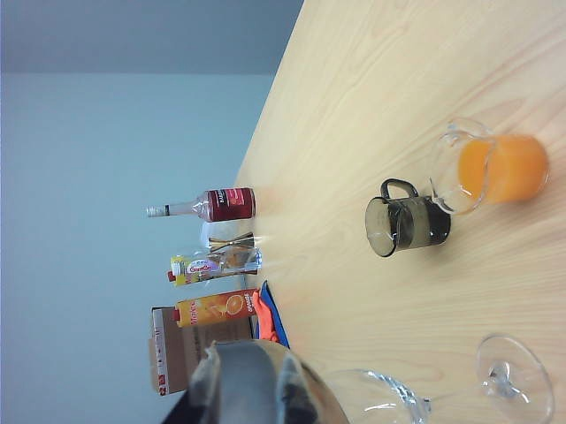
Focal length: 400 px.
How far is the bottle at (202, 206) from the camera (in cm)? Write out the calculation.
True size ≈ 29.0 cm
Opposite edges: (147, 212), (254, 201)
Size in pixels = √((254 − 147)² + (212 − 201)²) = 108 px
Distance from the camera = focal length × true size / size in pixels = 400 × 29.0 / 108 = 107.4 cm
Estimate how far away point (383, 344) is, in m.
0.53
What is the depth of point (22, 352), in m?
1.92
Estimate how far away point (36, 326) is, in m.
1.97
